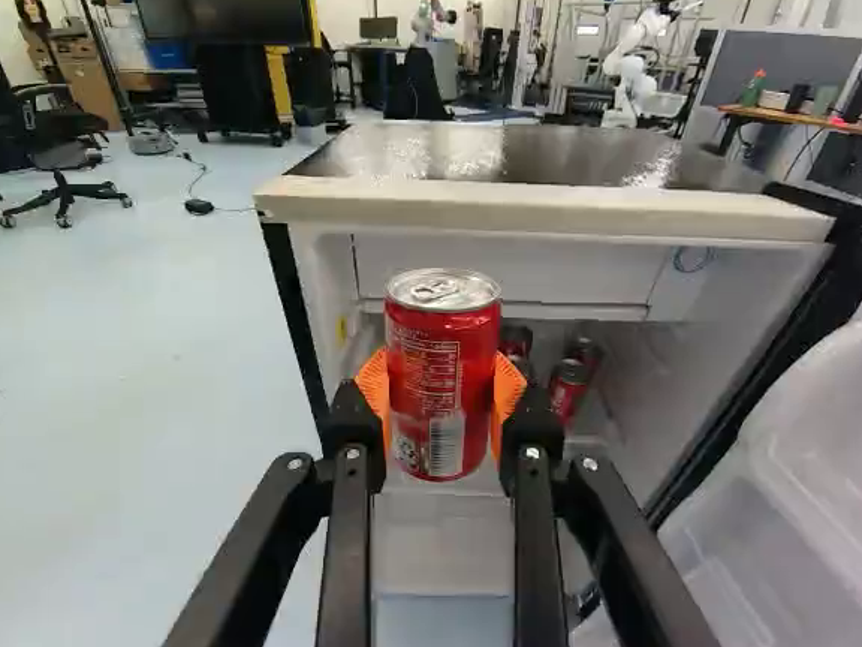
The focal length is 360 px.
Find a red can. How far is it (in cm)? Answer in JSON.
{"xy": [443, 375], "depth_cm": 15.9}
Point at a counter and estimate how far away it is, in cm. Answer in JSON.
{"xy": [814, 122], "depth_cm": 203.5}
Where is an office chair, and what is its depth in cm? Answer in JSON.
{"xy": [56, 158], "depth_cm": 194.7}
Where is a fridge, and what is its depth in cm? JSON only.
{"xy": [551, 205], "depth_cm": 26.1}
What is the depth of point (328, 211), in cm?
26.5
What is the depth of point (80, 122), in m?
1.980
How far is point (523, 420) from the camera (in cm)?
13.6
